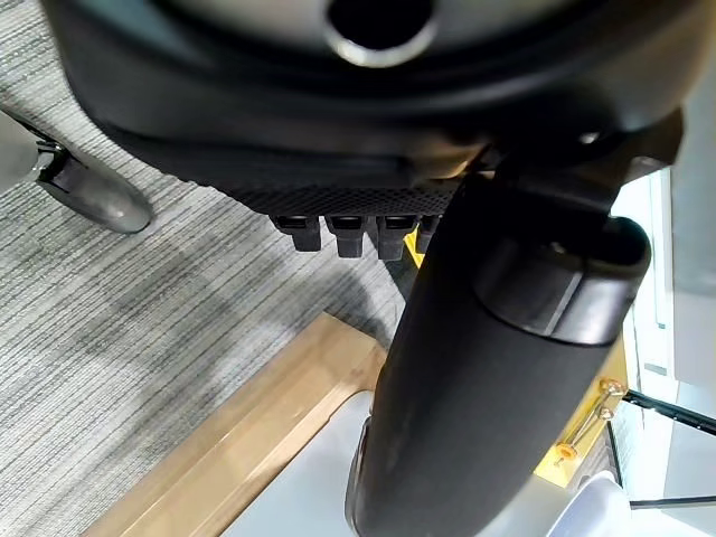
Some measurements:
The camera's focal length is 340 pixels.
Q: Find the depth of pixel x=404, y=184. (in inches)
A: 2.6 in.
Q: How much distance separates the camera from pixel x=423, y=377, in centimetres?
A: 7.0 cm.
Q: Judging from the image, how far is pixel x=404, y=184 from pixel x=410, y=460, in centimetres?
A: 6.2 cm.
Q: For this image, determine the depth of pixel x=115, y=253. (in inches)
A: 18.1 in.
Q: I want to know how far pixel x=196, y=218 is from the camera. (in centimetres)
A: 49.3 cm.
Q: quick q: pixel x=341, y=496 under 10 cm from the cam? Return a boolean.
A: False
